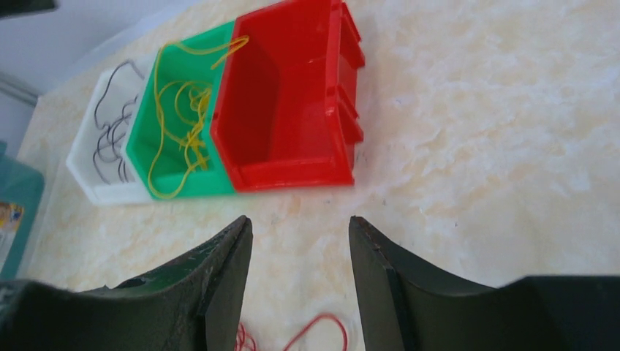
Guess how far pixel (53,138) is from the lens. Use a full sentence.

The distance from the camera to pixel (53,138) comes out to 24.6 inches.

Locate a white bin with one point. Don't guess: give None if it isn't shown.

(80,164)

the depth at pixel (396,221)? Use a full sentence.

Pixel (396,221) lies at roughly 10.2 inches from the camera.

